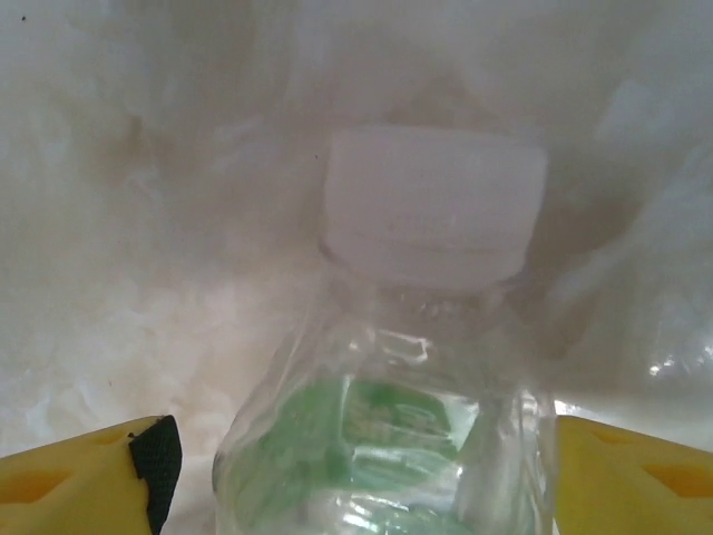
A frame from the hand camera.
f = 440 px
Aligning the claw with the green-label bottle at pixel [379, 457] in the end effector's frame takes 0.5 centimetres to the right and 1.6 centimetres down.
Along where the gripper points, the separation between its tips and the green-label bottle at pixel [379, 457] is 0.9 centimetres.
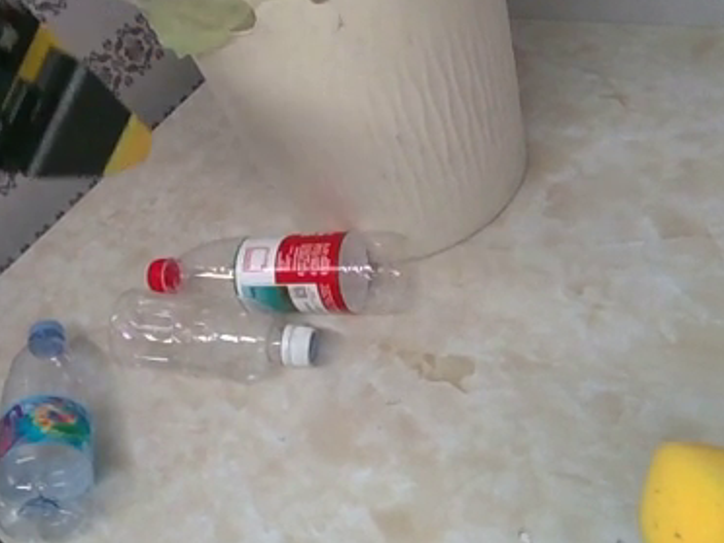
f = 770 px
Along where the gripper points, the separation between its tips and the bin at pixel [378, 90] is 42.2 centimetres.
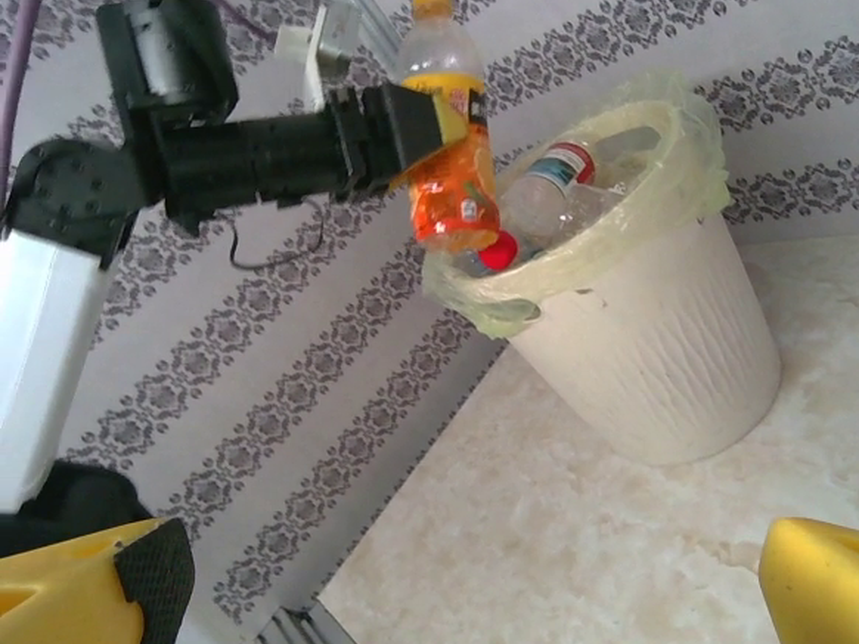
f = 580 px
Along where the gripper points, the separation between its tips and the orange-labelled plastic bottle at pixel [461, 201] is 35.4 centimetres.
